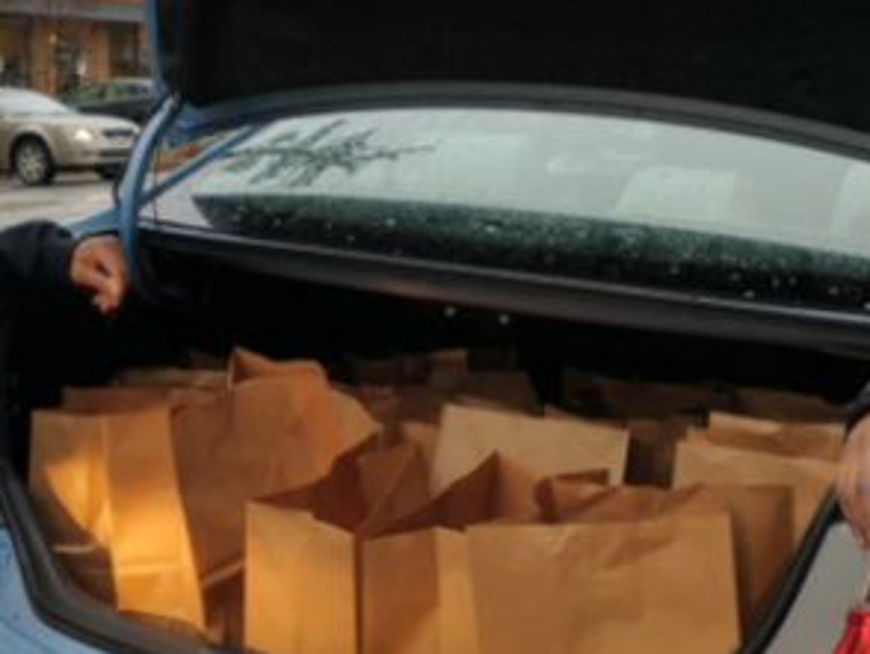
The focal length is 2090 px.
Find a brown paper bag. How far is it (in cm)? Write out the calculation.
Location: (602, 617)
Opposite edges: (480, 643), (732, 587)
Span in pixels = sqrt((732 - 480)**2 + (643 - 587)**2) = 258 px
Physical span ~ 25.8 cm
Depth = focal length * physical span / span in pixels = 2090 * 25.8 / 258 = 209.0 cm
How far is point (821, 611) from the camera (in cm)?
190.3
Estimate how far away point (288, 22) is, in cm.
284.9
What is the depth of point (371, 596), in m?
2.212
